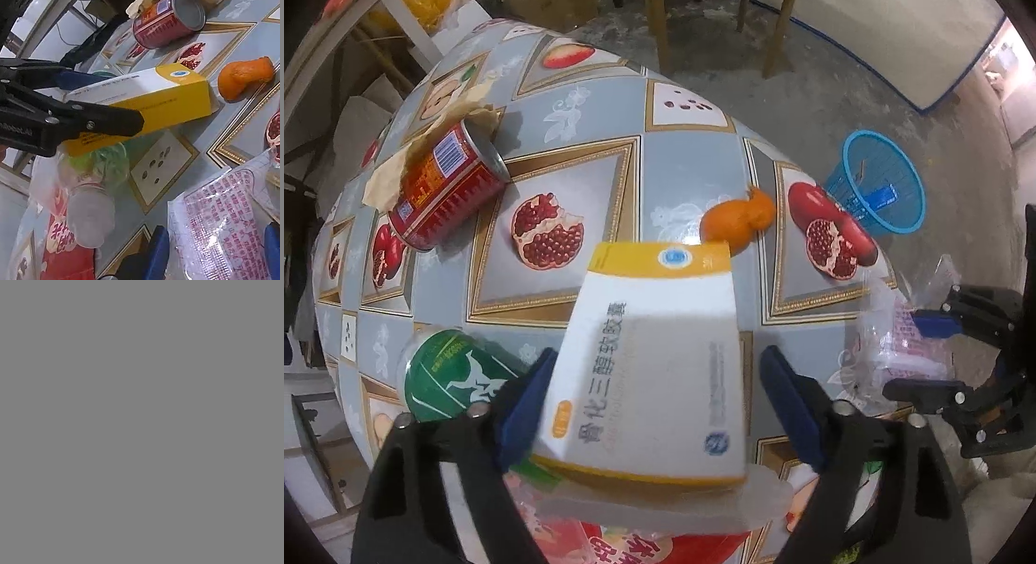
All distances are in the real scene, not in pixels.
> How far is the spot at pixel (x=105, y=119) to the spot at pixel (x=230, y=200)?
Estimated: 9 centimetres.
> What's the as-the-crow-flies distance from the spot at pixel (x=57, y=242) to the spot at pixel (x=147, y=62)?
roughly 29 centimetres
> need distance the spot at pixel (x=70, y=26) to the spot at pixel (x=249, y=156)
Straight line: 176 centimetres.
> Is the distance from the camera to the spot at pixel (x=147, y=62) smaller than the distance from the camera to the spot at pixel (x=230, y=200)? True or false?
false
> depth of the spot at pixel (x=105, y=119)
Roughly 16 centimetres from the viewpoint.
